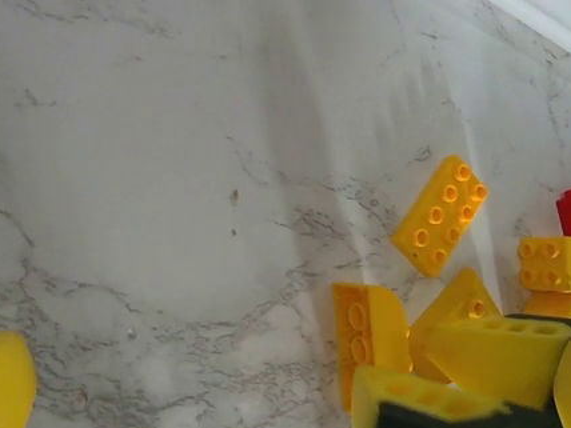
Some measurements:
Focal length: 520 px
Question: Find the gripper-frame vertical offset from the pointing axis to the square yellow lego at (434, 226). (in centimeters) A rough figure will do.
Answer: Down by 8 cm.

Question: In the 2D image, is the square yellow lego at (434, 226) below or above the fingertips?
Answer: Above.

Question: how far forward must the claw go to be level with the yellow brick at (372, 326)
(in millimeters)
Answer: 107 mm.

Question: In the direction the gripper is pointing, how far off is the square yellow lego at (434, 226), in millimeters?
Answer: 169 mm.

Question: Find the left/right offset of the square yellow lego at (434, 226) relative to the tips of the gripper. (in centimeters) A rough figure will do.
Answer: Right by 7 cm.

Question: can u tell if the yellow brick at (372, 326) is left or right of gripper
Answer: Right.

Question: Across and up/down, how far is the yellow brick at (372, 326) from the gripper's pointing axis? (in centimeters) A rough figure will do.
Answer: Right by 3 cm / down by 9 cm.

